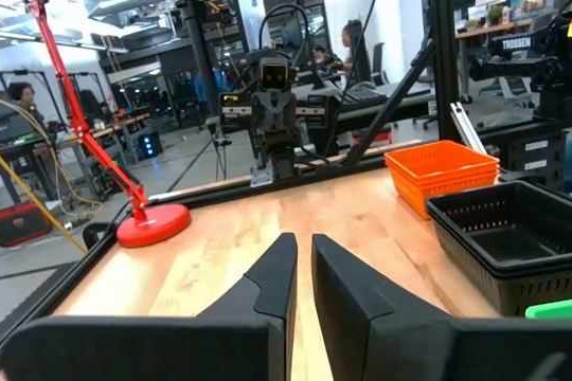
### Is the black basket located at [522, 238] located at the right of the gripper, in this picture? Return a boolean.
True

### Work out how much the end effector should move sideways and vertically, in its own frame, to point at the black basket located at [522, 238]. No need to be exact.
Right: 28 centimetres, down: 13 centimetres

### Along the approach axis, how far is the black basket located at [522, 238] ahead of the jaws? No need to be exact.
26 centimetres

